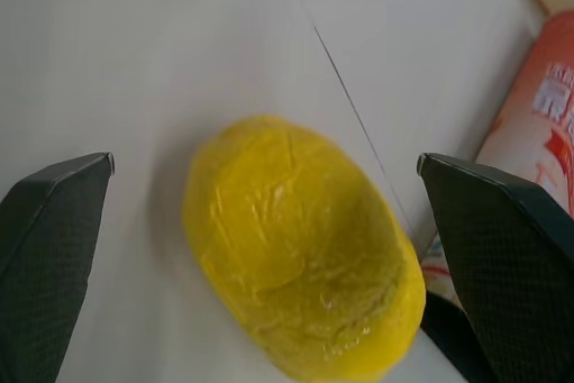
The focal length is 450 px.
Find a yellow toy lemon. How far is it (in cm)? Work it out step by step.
Position in the image: (301, 252)
Edge pixels: (230, 309), (379, 193)
Size in the image = √((379 - 230)² + (309 - 193)²) = 189 px
Physical size ≈ 4.4 cm
Distance = focal length × physical size / size in the image = 450 × 4.4 / 189 = 10.5 cm
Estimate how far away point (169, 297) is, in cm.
11.7
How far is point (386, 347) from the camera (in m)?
0.093
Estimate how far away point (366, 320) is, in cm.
9.3
